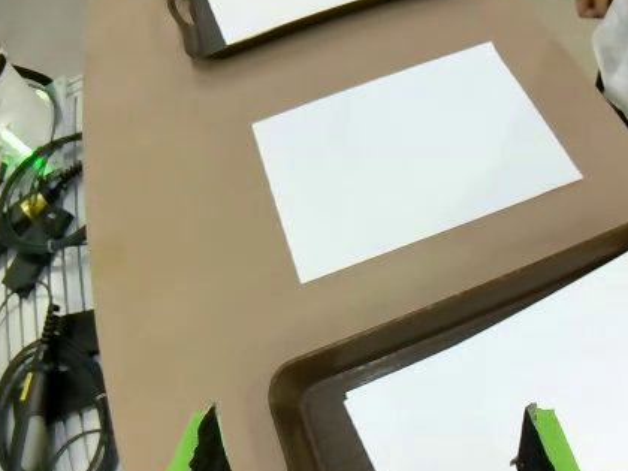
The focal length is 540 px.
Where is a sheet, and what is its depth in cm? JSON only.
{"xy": [407, 156], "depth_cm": 54.5}
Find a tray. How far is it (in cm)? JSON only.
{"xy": [328, 462], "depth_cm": 42.0}
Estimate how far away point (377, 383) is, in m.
0.443
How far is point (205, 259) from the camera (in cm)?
52.3
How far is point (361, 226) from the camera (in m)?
0.517
